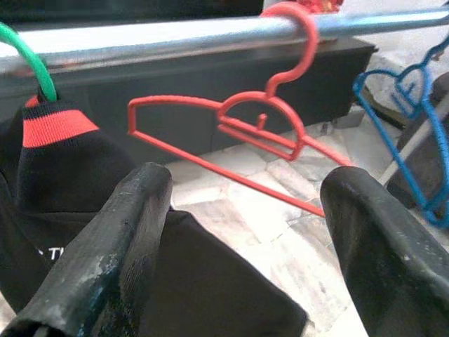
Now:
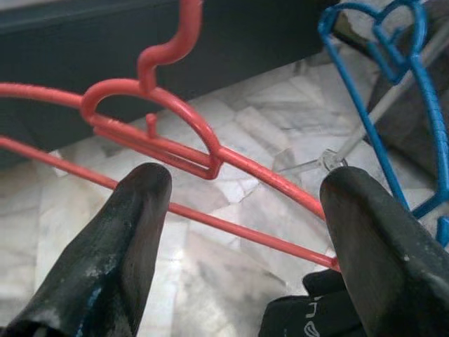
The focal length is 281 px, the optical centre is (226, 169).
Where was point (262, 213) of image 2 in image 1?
[291, 254]
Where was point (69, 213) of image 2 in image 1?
hidden
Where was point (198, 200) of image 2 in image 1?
[231, 237]
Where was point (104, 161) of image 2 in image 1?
hidden
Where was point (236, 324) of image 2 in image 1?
out of view
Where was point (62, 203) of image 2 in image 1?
hidden
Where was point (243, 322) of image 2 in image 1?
out of view
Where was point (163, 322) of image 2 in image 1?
out of view
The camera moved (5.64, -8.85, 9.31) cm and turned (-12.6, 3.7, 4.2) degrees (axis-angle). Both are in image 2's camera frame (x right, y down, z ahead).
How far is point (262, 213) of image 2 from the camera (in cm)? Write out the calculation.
Same point in image 1: (291, 254)
Lens distortion: small
With the camera's turn undone = (291, 254) rotated by (12.6, -3.7, -4.2) degrees = (273, 185)
Disparity in y = 185 - 213 = -28 px
Pixels from centre = 185 - 169 = 16 px
Depth = (focal length * move down - pixels from centre * move ahead) / disparity = (281 * (-8.85) - 16 * 9.31) / (-28) = (-2486.85 - 148.96) / (-28) = -2635.81 / (-28) = 94.1 cm
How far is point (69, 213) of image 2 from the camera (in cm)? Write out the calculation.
Same point in image 1: hidden, so can't triangulate
Depth: about 89.8 cm
